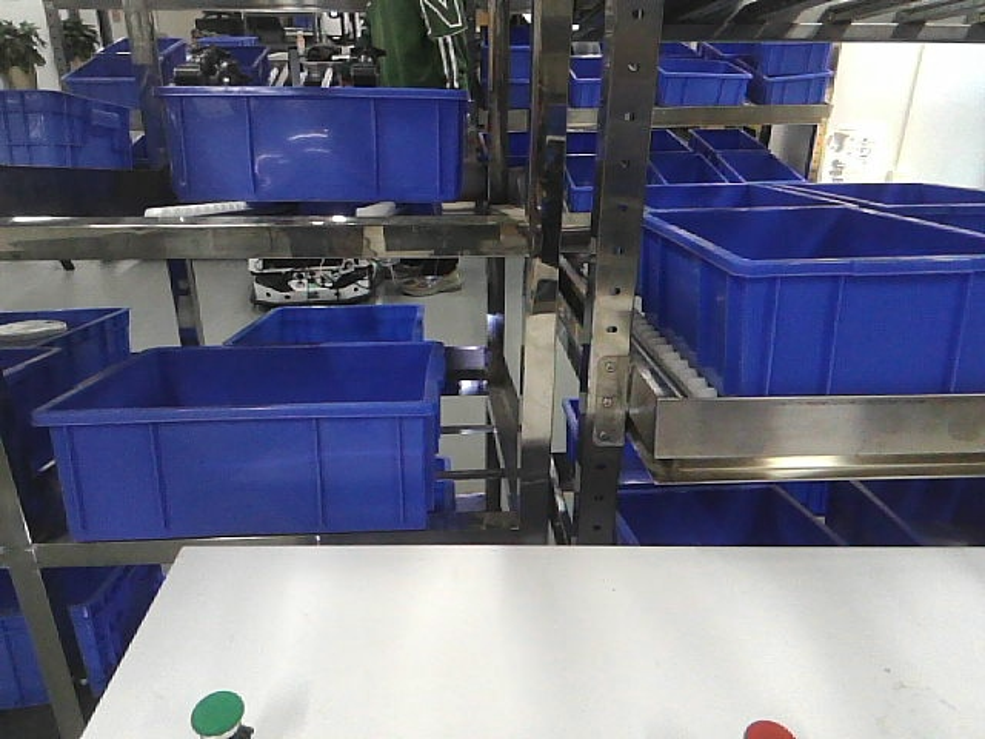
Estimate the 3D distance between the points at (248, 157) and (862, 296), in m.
0.909
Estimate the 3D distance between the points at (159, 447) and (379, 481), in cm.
27.0
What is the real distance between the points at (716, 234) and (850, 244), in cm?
20.7
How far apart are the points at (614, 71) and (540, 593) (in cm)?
55.1
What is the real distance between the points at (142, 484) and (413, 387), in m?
0.443
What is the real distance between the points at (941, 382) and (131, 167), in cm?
139.6
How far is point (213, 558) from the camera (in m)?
0.846
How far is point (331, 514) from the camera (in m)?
0.953
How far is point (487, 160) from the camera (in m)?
1.540
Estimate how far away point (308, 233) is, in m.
0.814
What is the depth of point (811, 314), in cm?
80.6
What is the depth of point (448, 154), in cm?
120.8
